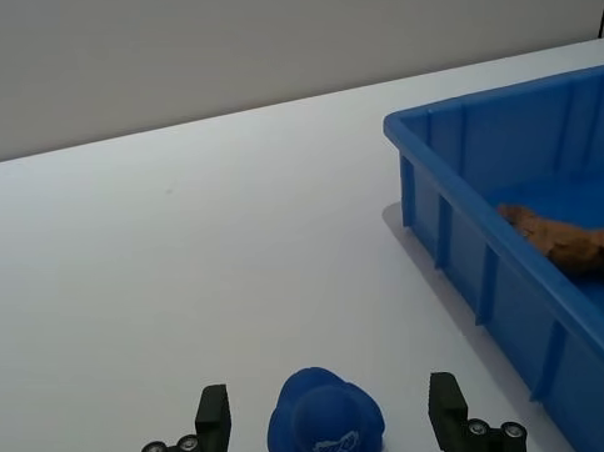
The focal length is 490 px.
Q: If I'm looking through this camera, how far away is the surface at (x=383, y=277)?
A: 284 mm
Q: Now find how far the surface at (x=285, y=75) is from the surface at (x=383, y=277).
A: 290 mm
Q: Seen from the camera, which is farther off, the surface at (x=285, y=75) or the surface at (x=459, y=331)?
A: The surface at (x=285, y=75)
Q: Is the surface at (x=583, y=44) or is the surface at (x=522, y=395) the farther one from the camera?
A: The surface at (x=583, y=44)
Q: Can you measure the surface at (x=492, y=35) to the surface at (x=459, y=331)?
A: 402 mm
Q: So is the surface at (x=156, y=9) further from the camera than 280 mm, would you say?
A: Yes
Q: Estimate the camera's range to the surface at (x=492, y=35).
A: 529 mm
